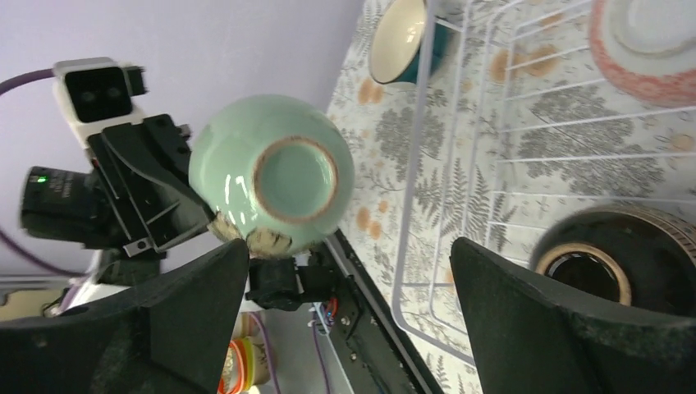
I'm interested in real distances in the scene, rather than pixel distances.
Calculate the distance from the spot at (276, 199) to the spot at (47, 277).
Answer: ~834 millimetres
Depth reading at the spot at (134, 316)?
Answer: ~72 millimetres
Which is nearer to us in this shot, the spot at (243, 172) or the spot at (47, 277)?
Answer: the spot at (243, 172)
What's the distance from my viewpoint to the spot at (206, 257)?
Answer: ~116 millimetres
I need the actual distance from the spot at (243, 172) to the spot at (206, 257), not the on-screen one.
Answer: ~93 millimetres
